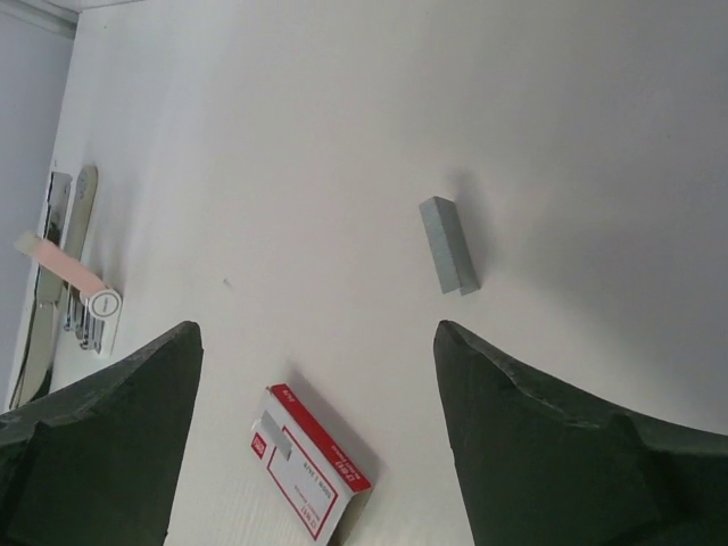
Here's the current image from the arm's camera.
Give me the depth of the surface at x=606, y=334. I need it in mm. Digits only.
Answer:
153
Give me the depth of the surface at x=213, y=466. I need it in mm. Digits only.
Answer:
280
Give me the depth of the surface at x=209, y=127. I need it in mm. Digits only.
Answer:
321
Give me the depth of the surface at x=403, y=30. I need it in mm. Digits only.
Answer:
218
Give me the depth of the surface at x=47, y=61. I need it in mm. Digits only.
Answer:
589
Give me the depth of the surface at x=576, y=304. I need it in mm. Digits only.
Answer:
159
